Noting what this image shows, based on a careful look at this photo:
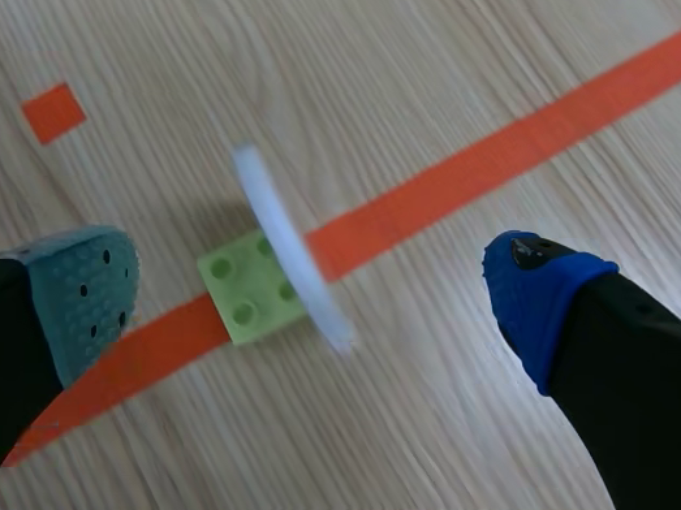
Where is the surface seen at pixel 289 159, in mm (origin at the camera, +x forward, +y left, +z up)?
(204, 20, 38)

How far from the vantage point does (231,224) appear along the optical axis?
19.9cm

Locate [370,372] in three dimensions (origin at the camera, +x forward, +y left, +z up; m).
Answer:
(0.188, -0.011, -0.043)

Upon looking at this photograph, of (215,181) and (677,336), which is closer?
(677,336)

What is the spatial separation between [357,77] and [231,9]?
6.3cm

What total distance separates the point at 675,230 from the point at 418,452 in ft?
0.441

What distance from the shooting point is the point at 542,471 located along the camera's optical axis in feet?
0.595

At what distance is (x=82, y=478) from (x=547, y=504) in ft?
0.535

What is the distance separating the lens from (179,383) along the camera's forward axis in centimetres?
18.7

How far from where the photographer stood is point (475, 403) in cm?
18.6

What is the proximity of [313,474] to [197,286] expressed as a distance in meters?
0.080

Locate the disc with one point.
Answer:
[288,238]

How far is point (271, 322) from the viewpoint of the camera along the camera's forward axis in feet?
0.604

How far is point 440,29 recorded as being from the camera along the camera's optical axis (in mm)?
216

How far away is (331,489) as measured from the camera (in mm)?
181

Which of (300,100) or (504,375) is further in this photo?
(300,100)

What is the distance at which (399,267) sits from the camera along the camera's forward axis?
0.196 metres
